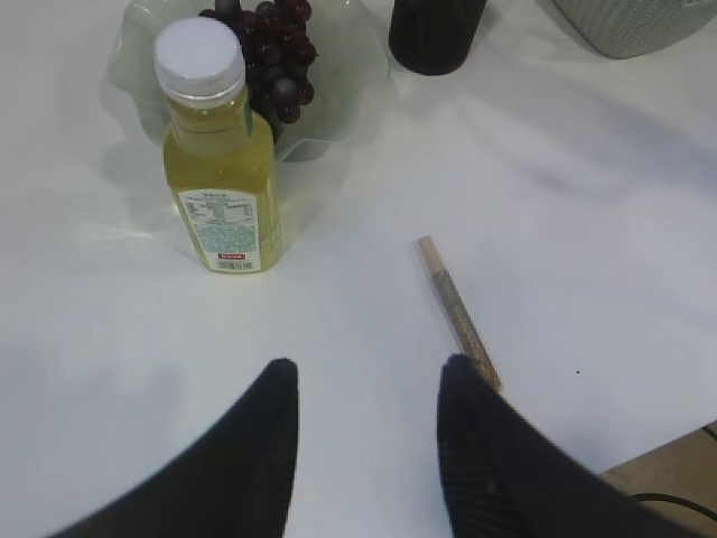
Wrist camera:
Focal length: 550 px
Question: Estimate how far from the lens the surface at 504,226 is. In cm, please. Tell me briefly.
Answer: The surface at 504,226 lies at roughly 46.3 cm from the camera.

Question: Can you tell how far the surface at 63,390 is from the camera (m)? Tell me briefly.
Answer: The range from the camera to the surface at 63,390 is 0.377 m.

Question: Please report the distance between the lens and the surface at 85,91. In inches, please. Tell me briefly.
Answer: The surface at 85,91 appears at a camera distance of 18.9 in.

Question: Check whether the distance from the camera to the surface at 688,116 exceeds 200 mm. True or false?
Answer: true

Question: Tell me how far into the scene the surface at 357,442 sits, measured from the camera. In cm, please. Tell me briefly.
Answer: The distance between the lens and the surface at 357,442 is 38.1 cm.

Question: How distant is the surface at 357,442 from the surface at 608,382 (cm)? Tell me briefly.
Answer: The straight-line distance between the surface at 608,382 and the surface at 357,442 is 19.4 cm.

